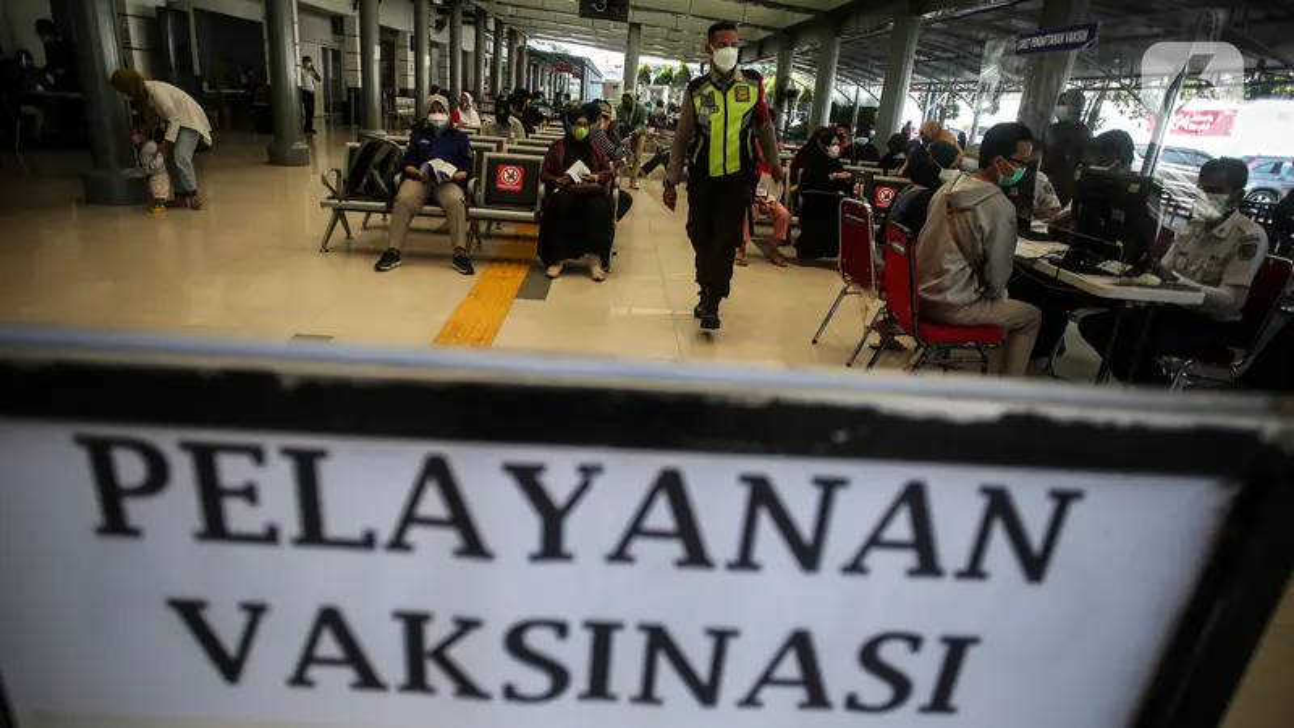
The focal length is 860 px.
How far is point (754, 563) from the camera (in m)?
1.330
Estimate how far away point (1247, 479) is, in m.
1.283
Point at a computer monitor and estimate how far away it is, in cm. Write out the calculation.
Pixel: (1112, 217)
Endpoints: (1107, 259), (1116, 172)
Size in pixels = √((1116 - 1107)² + (259 - 172)²) = 87 px
True size ≈ 42.5 cm
Depth = focal length × true size / size in pixels = 860 × 42.5 / 87 = 420.1 cm
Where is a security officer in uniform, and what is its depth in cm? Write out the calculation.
Pixel: (718, 164)
Endpoints: (709, 329), (728, 25)
Size in pixels = √((728 - 709)² + (329 - 25)²) = 305 px
True size ≈ 169.7 cm
Depth = focal length × true size / size in pixels = 860 × 169.7 / 305 = 478.5 cm
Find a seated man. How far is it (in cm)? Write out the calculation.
Pixel: (979, 249)
Endpoints: (989, 130), (998, 369)
Size in pixels = √((998 - 989)² + (369 - 130)²) = 239 px
True size ≈ 110.4 cm
Depth = focal length × true size / size in pixels = 860 × 110.4 / 239 = 397.3 cm
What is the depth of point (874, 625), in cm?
135.4
